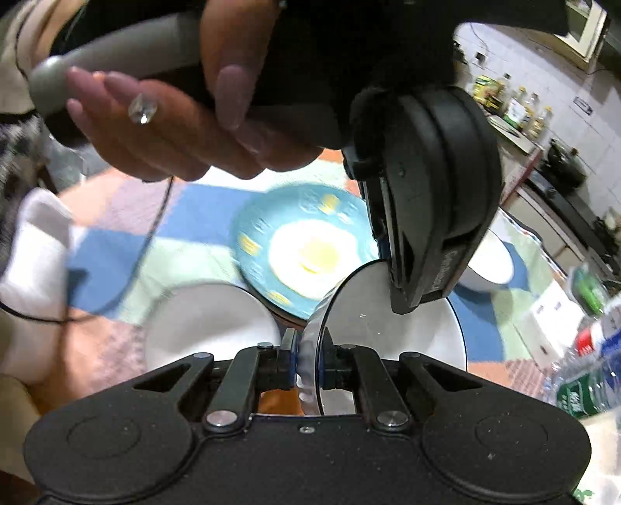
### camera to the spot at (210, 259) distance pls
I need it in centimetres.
The spot at (210, 259) sits about 34.3 centimetres away.

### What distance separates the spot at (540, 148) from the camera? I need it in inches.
Roughly 41.2 inches.

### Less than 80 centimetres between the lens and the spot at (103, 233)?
Yep.

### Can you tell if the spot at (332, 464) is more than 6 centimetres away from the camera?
Nope.

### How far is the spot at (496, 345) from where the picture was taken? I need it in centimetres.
I'd estimate 33.4 centimetres.

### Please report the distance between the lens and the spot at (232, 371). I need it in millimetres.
About 81 millimetres.

